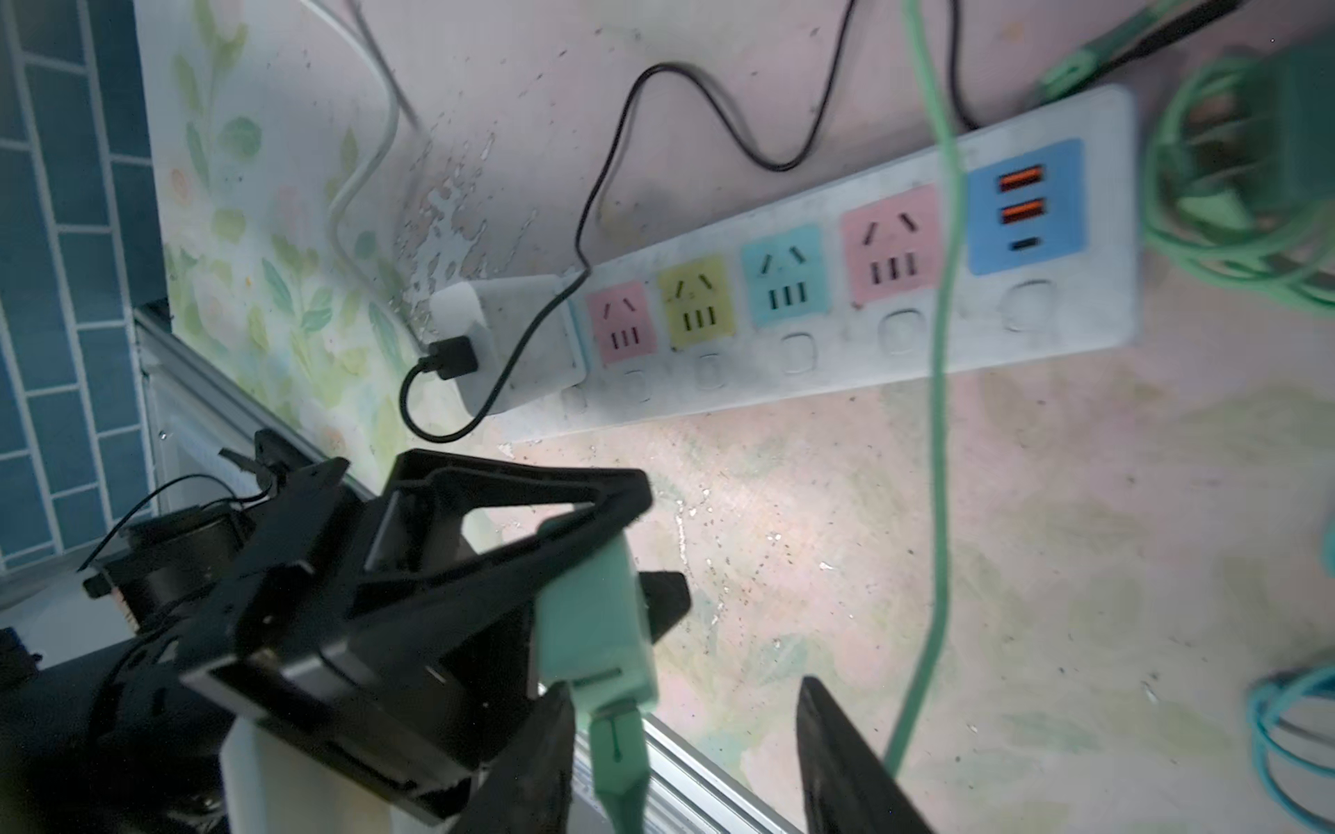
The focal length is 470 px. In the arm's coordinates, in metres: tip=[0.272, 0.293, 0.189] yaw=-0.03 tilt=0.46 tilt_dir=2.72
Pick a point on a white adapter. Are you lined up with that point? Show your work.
White adapter: pixel (484, 311)
Spot straight below the gripper: (810, 444)
Offset right in the picture ≈ -0.126 m
Offset up in the picture ≈ 0.065 m
Picture right, in the arm's axes = (cos(yaw), sin(yaw)) = (cos(-0.03), sin(-0.03)) = (1.000, -0.030)
Picture up, in the arm's axes = (-sin(yaw), cos(yaw)) = (0.030, 1.000)
Move = offset right × picture right + offset up × picture up = -0.126 × (1.000, -0.030) + 0.065 × (0.030, 1.000) = (-0.124, 0.069) m
Goal = tip + move = (0.272, 0.293) + (-0.124, 0.069) = (0.148, 0.362) m
Distance to move = √((-0.124)² + 0.069²) = 0.142 m
Lined up (within 0.02 m)? 0.142 ≥ 0.02, so no
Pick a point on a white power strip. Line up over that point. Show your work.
White power strip: pixel (786, 302)
Spot straight below the gripper: (810, 444)
Offset right in the picture ≈ -0.011 m
Offset up in the picture ≈ 0.069 m
Picture right, in the arm's axes = (cos(yaw), sin(yaw)) = (cos(-0.03), sin(-0.03)) = (1.000, -0.030)
Picture up, in the arm's axes = (-sin(yaw), cos(yaw)) = (0.030, 1.000)
Move = offset right × picture right + offset up × picture up = -0.011 × (1.000, -0.030) + 0.069 × (0.030, 1.000) = (-0.009, 0.069) m
Goal = tip + move = (0.272, 0.293) + (-0.009, 0.069) = (0.263, 0.362) m
Distance to move = √((-0.009)² + 0.069²) = 0.070 m
Already lined up (within 0.02 m)? 0.070 ≥ 0.02, so no
